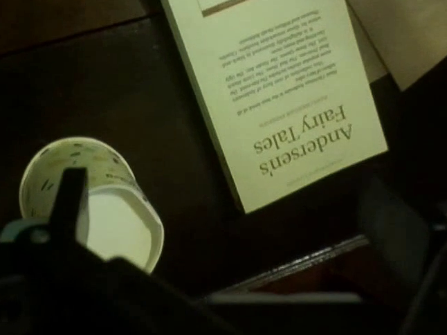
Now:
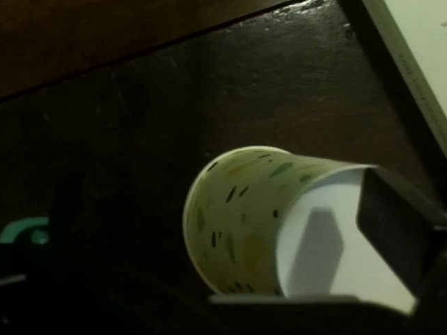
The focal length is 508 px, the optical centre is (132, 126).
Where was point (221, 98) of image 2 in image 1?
[56, 98]
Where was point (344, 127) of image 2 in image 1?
[146, 125]
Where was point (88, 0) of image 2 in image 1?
out of view
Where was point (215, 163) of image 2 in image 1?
[46, 149]
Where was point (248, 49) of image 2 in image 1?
[80, 60]
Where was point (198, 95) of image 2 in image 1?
[37, 95]
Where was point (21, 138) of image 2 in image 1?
out of view
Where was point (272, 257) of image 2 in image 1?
hidden
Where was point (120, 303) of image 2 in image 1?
on the gripper
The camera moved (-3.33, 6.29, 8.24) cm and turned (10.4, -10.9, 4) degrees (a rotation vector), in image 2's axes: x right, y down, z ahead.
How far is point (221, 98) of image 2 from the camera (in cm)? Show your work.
Match in image 1: (56, 98)
Lens distortion: small
Without the rotation = (56, 98) rotated by (-10.4, 10.9, -4) degrees = (155, 193)
Disparity in y = 193 - 98 = 95 px
Pixels from centre = 193 - 126 = 67 px
Depth = (focal length * move down - pixels from centre * move ahead) / disparity = (508 * 6.29 - 67 * 8.24) / 95 = (3195.32 - 552.08) / 95 = 2643.24 / 95 = 27.8 cm
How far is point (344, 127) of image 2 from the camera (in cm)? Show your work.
Match in image 1: (146, 125)
Lens distortion: small
Without the rotation = (146, 125) rotated by (-10.4, 10.9, -4) degrees = (249, 215)
Disparity in x = 249 - 344 = -95 px
Pixels from centre = 249 - 132 = 117 px
Depth = (focal length * move right - pixels from centre * move ahead) / disparity = (508 * (-3.33) - 117 * 8.24) / (-95) = (-1691.64 - 964.08) / (-95) = -2655.72 / (-95) = 28.0 cm
